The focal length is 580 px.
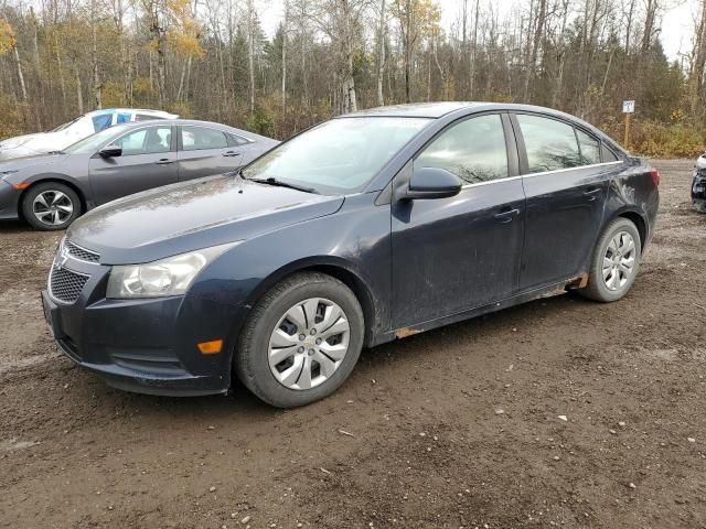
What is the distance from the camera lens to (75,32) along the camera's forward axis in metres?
31.6

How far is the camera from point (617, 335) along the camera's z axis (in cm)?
419

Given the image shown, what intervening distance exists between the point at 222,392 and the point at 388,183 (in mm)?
1511

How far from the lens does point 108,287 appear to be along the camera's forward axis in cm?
280

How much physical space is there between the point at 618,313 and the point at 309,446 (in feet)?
9.79

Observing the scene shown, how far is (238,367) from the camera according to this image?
2957 millimetres

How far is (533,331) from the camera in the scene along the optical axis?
4.27 metres

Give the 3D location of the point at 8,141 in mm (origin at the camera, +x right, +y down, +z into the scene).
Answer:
(-8384, -2992, 14125)

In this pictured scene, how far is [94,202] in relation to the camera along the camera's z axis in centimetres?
799

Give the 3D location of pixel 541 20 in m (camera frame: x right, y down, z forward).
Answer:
(9.39, -12.20, 29.00)

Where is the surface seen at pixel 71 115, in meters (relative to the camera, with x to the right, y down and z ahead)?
(-12.88, -6.83, 26.53)

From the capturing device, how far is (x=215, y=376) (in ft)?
9.45

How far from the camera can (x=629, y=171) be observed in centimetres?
476

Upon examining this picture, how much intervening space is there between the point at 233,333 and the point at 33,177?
20.1ft

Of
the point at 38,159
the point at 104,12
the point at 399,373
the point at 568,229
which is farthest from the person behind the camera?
the point at 104,12

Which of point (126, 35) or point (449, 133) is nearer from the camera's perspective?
point (449, 133)

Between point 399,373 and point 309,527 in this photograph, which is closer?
point 309,527

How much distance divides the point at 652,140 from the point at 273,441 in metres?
22.7

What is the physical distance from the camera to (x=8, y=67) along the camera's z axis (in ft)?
122

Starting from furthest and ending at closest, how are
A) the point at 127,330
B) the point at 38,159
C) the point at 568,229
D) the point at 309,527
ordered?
the point at 38,159
the point at 568,229
the point at 127,330
the point at 309,527

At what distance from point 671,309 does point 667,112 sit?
24.9 metres

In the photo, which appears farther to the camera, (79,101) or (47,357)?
(79,101)

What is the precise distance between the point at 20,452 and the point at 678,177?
579 inches
